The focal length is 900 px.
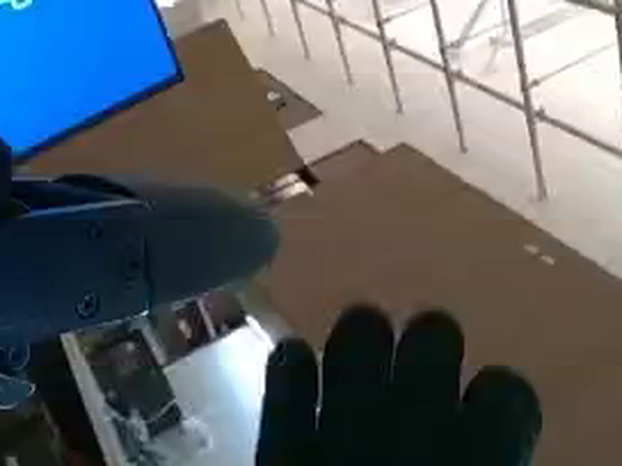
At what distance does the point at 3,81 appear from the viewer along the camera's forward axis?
41.55 inches

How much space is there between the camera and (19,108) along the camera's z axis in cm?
108.3

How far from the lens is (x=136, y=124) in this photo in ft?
9.040

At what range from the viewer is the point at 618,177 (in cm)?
351.1

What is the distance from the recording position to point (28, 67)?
3.489 ft
